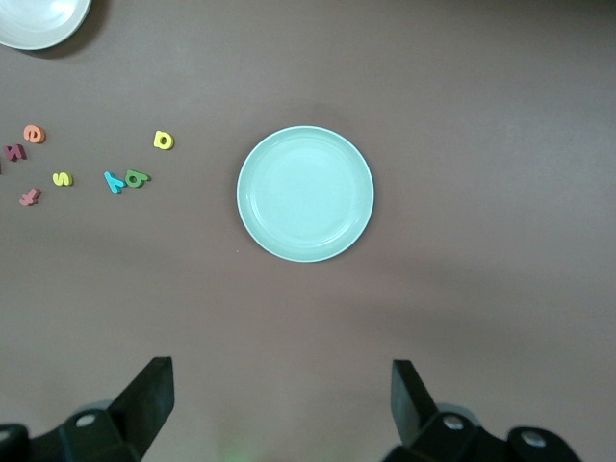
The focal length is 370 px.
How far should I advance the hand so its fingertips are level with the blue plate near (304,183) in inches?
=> 16.0 inches
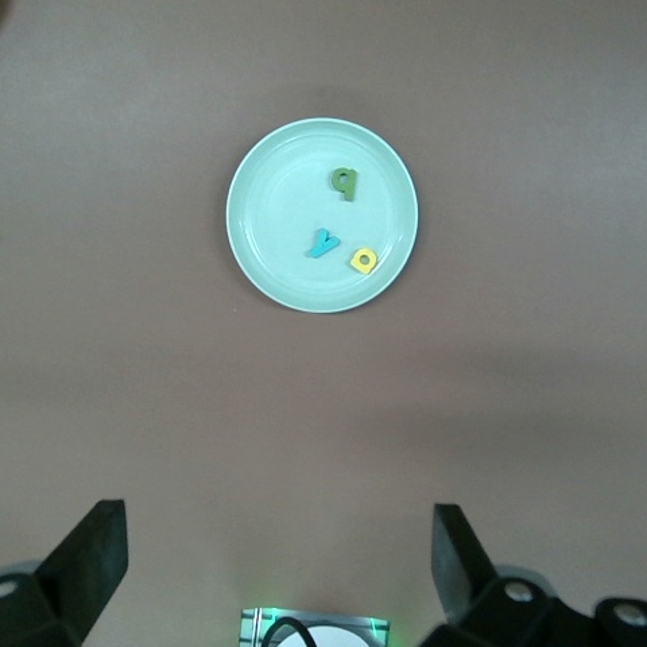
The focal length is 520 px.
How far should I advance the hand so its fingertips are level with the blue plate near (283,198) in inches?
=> 16.1 inches
